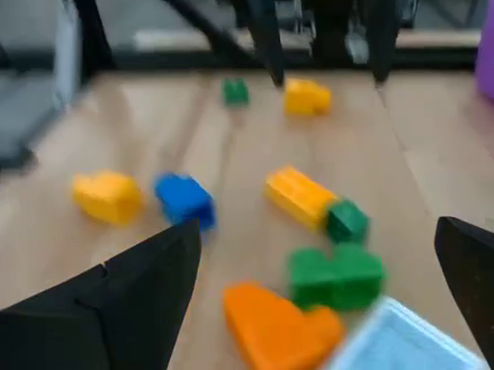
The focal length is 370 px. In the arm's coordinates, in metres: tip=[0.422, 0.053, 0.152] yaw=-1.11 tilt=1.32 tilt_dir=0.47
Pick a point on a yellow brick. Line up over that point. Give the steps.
Yellow brick: at (294, 191)
Where the gripper would land: below the image
Error right in the image ≈ -0.004 m
Error up in the image ≈ 0.168 m
Image right, in the arm's axes = (cos(yaw), sin(yaw)) = (cos(-1.11), sin(-1.11)) = (0.445, -0.896)
Image up, in the arm's axes = (-sin(yaw), cos(yaw)) = (0.896, 0.445)
Move = error right · image right + error up · image up = -0.004 · (0.445, -0.896) + 0.168 · (0.896, 0.445) = (0.149, 0.078) m
Goal = tip + move = (0.422, 0.053) + (0.149, 0.078) = (0.571, 0.131) m
Distance to move = √(0.149² + 0.078²) = 0.168 m
Lined up before moving (within 0.02 m)? 0.168 ≥ 0.02, so no
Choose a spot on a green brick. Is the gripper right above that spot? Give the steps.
Green brick: at (346, 223)
Where the gripper would land: below the image
Error right in the image ≈ 0.034 m
Error up in the image ≈ 0.122 m
Image right, in the arm's axes = (cos(yaw), sin(yaw)) = (cos(-1.11), sin(-1.11)) = (0.445, -0.896)
Image up, in the arm's axes = (-sin(yaw), cos(yaw)) = (0.896, 0.445)
Move = error right · image right + error up · image up = 0.034 · (0.445, -0.896) + 0.122 · (0.896, 0.445) = (0.124, 0.024) m
Goal = tip + move = (0.422, 0.053) + (0.124, 0.024) = (0.546, 0.077) m
Distance to move = √(0.124² + 0.024²) = 0.126 m
Lined up (within 0.02 m)? 0.126 ≥ 0.02, so no
